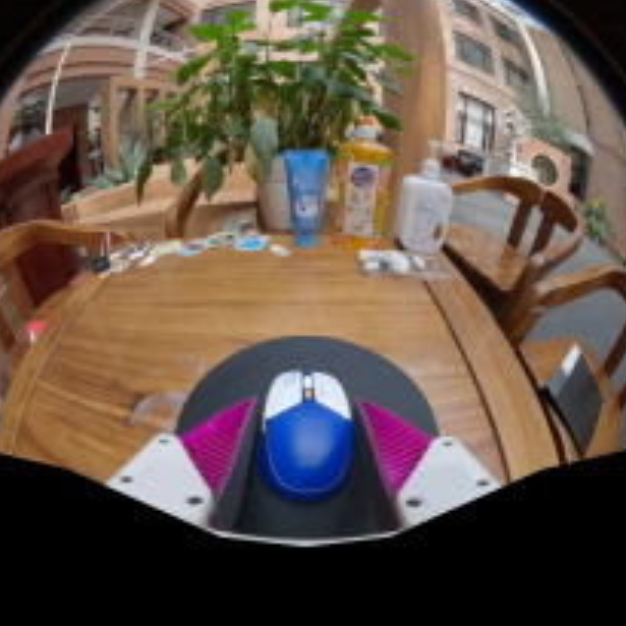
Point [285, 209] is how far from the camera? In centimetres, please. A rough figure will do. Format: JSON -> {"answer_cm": 81}
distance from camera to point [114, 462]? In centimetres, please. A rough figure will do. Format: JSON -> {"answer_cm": 15}
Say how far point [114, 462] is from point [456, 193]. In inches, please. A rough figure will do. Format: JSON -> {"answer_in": 53}
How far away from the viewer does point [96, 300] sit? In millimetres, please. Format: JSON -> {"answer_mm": 310}
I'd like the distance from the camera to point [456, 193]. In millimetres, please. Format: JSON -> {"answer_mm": 997}
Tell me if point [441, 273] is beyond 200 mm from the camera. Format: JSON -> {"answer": true}
